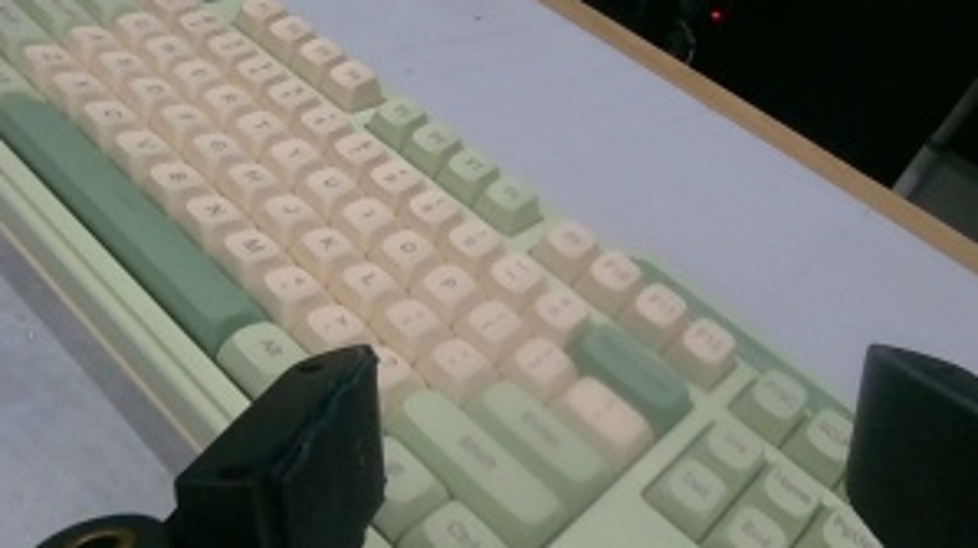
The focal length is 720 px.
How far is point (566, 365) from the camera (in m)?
0.203
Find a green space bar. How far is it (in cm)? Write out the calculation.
Pixel: (195, 293)
Edges: (102, 242), (146, 198)
Apparent size = sqrt((146 - 102)^2 + (242 - 198)^2) = 62 px
Real size ≈ 1.7 cm
Depth = focal length * real size / apparent size = 720 * 1.7 / 62 = 19.7 cm
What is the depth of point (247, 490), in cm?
6.5
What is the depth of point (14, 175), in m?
0.207
